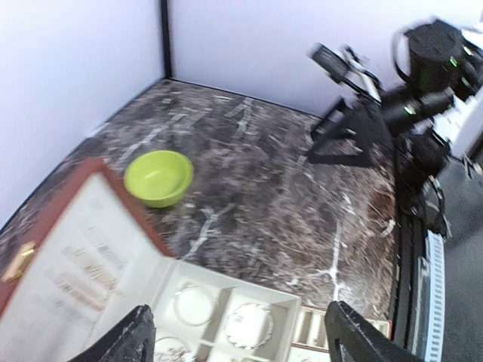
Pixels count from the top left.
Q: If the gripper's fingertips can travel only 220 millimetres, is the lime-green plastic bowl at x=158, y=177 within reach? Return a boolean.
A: False
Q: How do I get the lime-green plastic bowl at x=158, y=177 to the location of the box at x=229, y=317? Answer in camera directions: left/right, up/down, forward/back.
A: 133 millimetres to the right, 189 millimetres down, 151 millimetres back.
